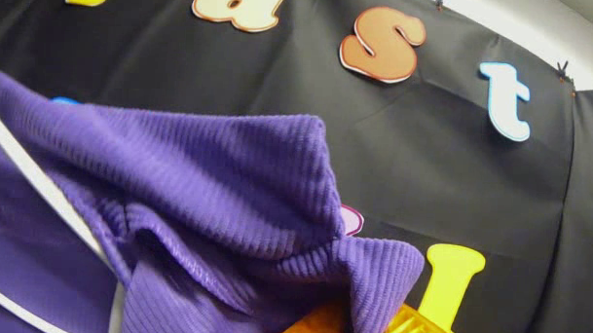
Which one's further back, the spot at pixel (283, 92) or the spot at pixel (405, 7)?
I'd go with the spot at pixel (405, 7).
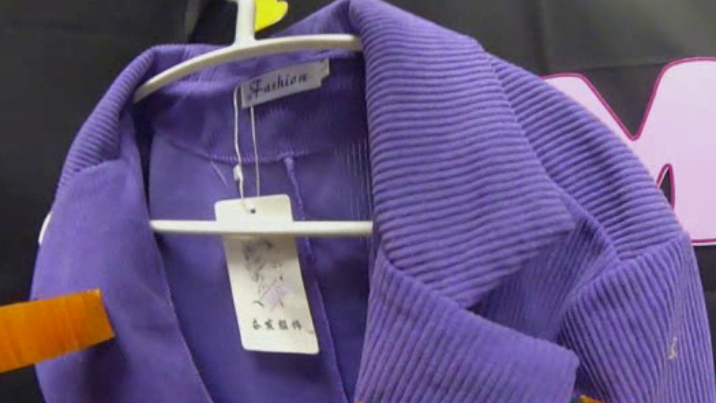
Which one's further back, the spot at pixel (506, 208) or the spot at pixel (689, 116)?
I'd go with the spot at pixel (689, 116).
